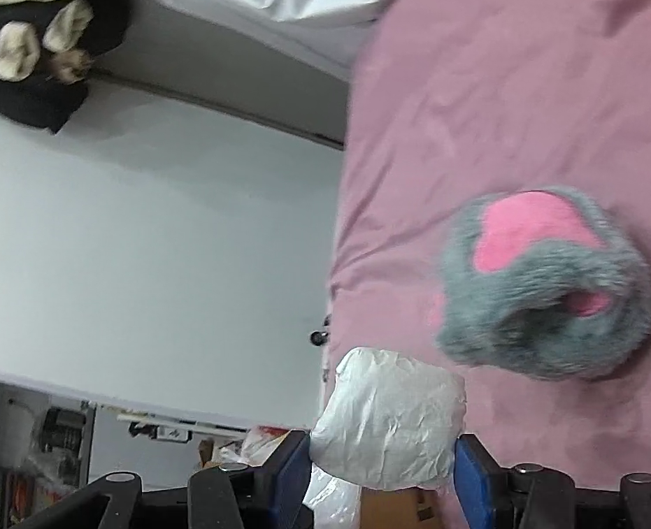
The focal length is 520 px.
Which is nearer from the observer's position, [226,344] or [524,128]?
[524,128]

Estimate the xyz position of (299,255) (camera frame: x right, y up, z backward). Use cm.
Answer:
(-7.5, 2.7, -152.5)

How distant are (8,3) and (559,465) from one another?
1.295m

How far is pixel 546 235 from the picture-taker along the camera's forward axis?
17.3 centimetres

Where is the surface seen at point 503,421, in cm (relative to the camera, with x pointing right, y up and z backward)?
(9.1, -8.0, -25.0)

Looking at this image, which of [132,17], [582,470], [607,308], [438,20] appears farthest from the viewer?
[132,17]

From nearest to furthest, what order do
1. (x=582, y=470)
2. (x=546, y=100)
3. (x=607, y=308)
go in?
(x=607, y=308)
(x=582, y=470)
(x=546, y=100)

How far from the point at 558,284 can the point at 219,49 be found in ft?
4.414

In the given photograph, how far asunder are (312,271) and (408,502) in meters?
1.254

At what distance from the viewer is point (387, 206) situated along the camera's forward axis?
44.2 centimetres

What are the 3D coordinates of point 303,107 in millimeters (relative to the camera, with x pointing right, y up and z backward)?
(-71, 469, -1518)

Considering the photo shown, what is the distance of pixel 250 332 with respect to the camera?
4.587 feet

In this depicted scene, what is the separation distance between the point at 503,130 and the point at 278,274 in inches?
47.24

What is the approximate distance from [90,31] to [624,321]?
127.7 centimetres

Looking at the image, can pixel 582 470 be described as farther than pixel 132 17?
No

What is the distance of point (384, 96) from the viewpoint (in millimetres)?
507

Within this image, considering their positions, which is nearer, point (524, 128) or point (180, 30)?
point (524, 128)

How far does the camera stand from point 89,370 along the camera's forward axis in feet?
3.952

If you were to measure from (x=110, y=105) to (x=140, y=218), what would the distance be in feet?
1.220

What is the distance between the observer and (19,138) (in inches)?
49.50

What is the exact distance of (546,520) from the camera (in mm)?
69

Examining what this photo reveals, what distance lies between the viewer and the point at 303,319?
147.3 centimetres

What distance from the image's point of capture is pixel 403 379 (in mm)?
134
